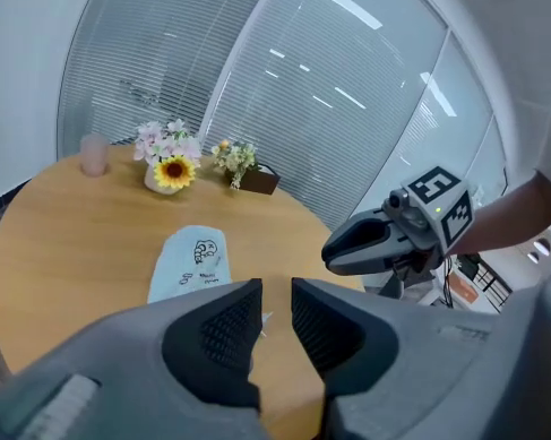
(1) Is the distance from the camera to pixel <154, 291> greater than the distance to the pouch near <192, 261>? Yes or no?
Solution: no
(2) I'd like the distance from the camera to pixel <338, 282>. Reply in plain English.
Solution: The camera is separated from pixel <338, 282> by 47.7 centimetres.
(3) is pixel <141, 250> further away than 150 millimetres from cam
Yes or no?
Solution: yes
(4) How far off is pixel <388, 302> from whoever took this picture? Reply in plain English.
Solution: Measured from the camera, pixel <388, 302> is 7.0 centimetres away.
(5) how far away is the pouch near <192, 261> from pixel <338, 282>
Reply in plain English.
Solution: Measured in 3D, the distance from pixel <338, 282> to the pouch near <192, 261> is 39.9 centimetres.
